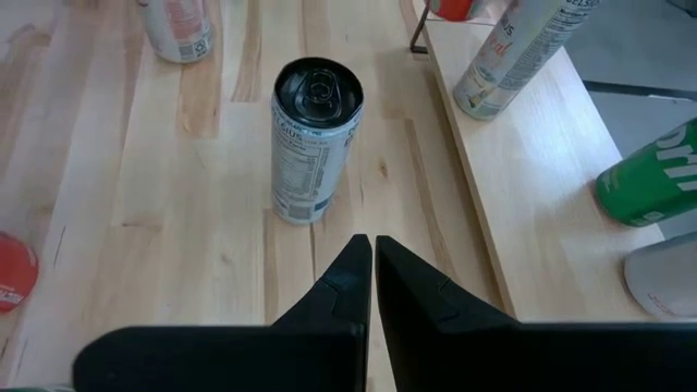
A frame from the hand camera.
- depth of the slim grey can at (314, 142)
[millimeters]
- About 215 mm.
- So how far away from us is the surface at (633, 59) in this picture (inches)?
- About 79.7 in.
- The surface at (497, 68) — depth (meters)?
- About 0.324 m.
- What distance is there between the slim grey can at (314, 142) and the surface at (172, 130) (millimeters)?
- About 216 mm.
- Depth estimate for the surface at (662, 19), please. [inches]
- About 89.8 in.
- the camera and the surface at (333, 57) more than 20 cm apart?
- Yep.
